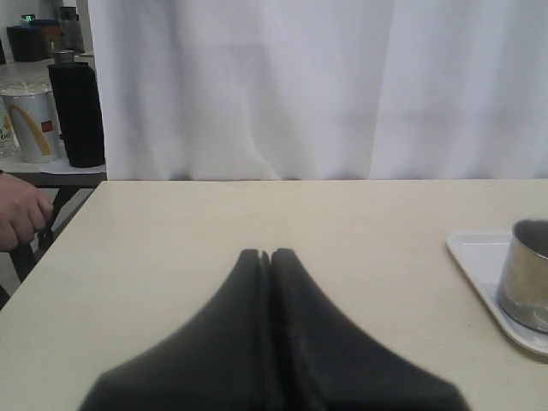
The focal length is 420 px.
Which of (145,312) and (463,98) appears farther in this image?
(463,98)

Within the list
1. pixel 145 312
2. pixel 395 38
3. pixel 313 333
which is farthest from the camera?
pixel 395 38

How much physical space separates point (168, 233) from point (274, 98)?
0.826 feet

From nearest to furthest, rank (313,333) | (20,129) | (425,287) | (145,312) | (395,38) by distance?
(313,333) < (145,312) < (425,287) < (395,38) < (20,129)

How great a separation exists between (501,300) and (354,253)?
15.5 centimetres

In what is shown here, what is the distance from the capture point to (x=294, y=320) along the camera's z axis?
0.258 feet

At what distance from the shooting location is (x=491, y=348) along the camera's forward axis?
1.219 ft

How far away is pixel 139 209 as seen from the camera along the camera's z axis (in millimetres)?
601

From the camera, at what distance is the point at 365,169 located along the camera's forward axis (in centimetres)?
68.7

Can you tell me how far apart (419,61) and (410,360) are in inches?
16.78

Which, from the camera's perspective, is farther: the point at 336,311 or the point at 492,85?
the point at 492,85

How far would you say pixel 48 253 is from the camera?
50.1 centimetres

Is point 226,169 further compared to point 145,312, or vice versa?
point 226,169

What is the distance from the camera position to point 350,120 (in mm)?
649

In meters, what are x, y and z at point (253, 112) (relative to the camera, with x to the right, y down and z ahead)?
(-0.029, -0.112, 0.638)

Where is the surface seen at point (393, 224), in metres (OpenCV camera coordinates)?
(0.162, 0.051, 0.563)

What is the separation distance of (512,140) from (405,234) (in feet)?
0.93

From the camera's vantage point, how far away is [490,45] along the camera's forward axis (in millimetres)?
609

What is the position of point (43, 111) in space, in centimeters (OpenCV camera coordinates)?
(-45.0, -14.7, 83.6)

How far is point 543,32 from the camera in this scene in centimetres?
60.2

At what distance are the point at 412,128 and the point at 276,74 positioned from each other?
23.0 cm

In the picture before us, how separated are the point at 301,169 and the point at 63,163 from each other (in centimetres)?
50.7

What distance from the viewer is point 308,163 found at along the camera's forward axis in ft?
2.23
